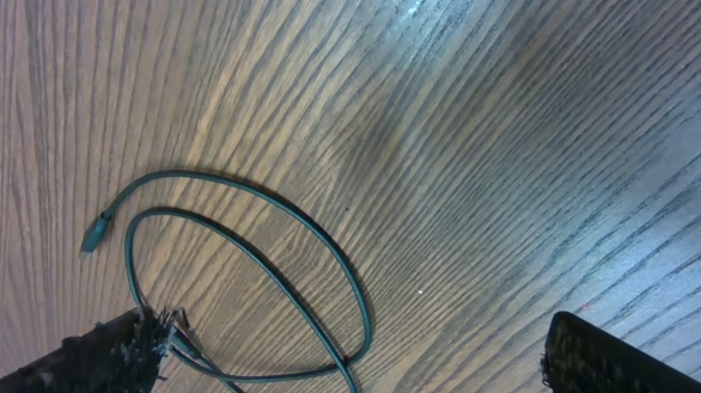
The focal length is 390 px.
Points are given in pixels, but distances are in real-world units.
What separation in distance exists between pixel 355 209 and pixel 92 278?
240mm

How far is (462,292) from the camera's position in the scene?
188 mm

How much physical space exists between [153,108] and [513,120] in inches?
7.08

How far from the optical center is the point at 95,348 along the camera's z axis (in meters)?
0.072

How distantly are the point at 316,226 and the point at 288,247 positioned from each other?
0.025 meters

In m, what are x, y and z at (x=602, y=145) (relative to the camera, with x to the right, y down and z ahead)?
(0.093, -0.019, 0.139)

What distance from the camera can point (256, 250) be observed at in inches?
8.91

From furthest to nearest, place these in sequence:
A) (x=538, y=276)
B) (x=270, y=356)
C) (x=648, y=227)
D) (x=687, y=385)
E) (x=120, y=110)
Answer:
(x=270, y=356), (x=120, y=110), (x=538, y=276), (x=648, y=227), (x=687, y=385)

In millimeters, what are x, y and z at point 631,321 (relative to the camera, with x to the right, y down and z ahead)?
(121, 54, 164)

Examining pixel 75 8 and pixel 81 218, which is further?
pixel 81 218

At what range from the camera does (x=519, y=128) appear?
5.77 inches

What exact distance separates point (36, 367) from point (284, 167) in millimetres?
138

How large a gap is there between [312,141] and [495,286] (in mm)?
109

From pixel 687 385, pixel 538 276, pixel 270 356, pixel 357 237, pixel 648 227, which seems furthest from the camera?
pixel 270 356

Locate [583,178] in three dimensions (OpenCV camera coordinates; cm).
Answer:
(9.0, -0.7, 14.6)

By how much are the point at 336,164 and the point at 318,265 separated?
63mm

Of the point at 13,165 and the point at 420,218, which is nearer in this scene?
the point at 420,218

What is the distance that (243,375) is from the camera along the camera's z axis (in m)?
0.288

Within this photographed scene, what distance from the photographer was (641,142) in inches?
5.27

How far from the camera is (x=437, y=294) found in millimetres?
194

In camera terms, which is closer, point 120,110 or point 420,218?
point 420,218

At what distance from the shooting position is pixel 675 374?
64mm

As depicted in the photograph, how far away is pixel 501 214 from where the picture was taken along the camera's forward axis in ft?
0.537
